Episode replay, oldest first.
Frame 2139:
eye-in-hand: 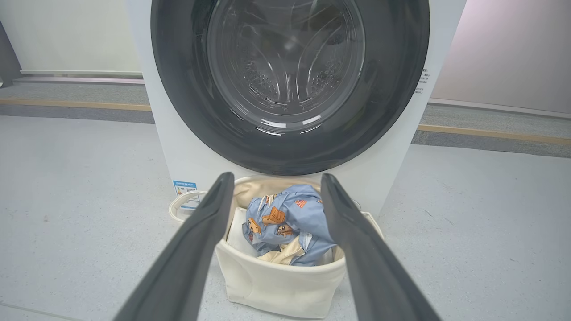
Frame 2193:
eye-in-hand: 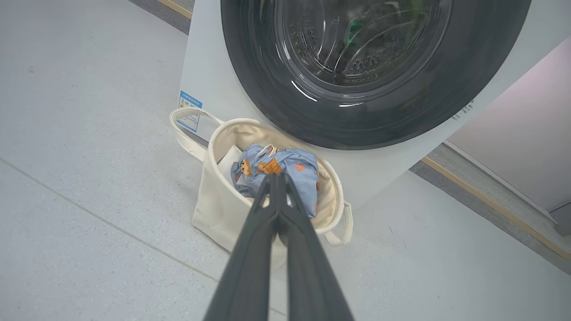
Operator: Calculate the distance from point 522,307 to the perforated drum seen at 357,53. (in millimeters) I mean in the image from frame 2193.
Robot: around 1318 millimetres
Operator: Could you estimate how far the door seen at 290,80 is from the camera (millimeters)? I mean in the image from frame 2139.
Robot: around 484 millimetres
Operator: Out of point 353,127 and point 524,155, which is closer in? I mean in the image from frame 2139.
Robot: point 353,127
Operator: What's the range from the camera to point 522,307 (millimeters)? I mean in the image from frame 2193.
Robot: around 881 millimetres
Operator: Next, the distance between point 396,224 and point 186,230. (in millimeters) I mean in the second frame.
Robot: around 787 millimetres
